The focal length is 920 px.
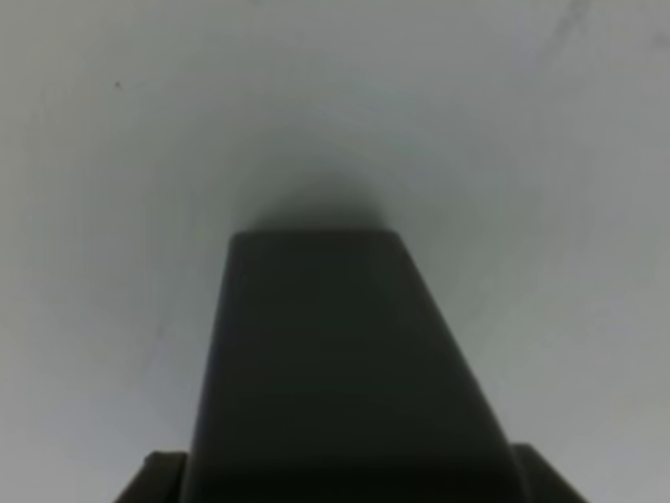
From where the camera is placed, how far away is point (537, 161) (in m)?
0.18

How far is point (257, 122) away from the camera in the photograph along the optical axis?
17.5cm

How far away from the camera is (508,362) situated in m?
0.20

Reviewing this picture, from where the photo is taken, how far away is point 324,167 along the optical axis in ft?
0.59

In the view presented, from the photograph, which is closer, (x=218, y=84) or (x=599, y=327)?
(x=218, y=84)

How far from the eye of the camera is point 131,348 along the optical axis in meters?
0.19

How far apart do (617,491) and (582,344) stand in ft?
0.12

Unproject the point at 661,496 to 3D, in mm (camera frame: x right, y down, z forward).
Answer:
(72, 54, 209)

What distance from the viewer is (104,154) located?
17.4 centimetres

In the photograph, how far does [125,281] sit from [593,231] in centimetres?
9.4

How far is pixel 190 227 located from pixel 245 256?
0.93 inches

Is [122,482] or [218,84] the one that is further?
[122,482]

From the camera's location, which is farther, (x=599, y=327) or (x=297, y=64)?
(x=599, y=327)

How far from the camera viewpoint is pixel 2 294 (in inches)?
7.10

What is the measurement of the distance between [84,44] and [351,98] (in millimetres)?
50

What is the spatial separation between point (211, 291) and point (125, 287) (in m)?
0.02

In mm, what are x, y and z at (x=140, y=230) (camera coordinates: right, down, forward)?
(-38, -4, 179)

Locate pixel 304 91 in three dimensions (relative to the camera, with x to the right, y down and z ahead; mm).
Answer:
(-6, -30, 174)

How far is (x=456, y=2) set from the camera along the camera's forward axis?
0.566ft

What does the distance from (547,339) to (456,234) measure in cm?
3.1

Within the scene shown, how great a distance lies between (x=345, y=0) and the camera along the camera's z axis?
0.559ft
